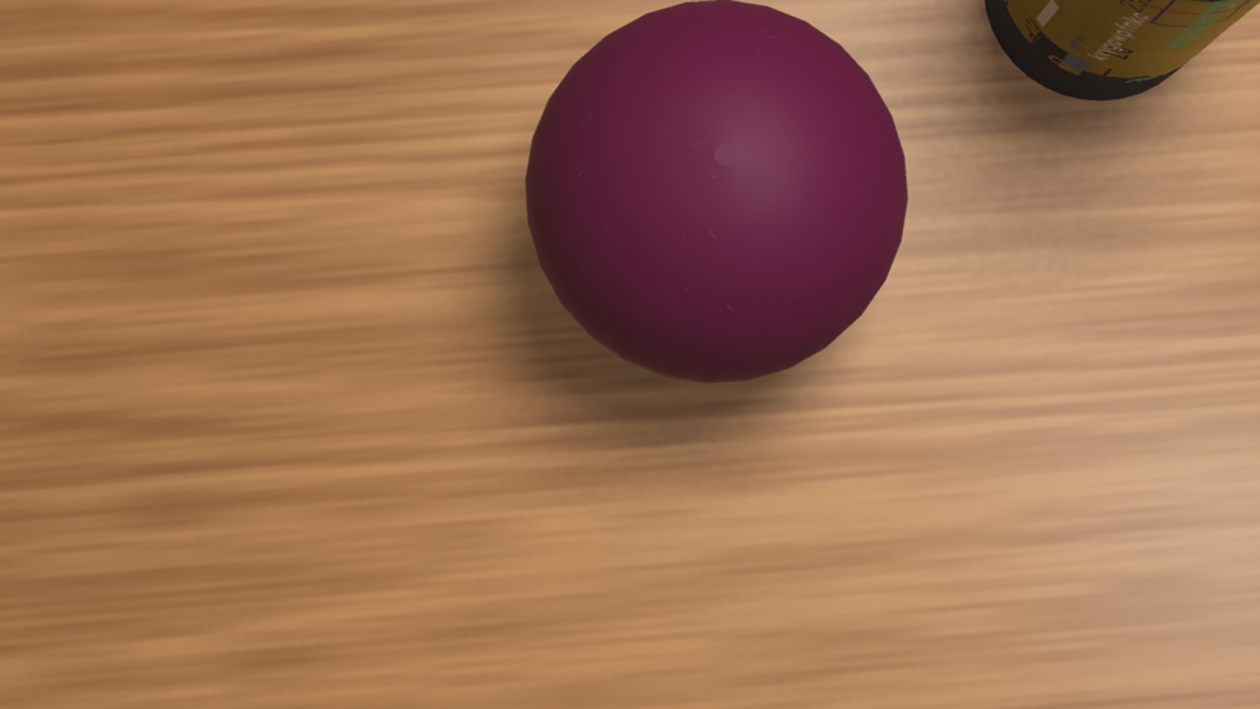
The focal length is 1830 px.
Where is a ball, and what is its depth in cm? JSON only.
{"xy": [716, 191], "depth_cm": 28.9}
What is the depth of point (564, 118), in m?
0.30
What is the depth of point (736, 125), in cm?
29.0
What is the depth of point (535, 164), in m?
0.31
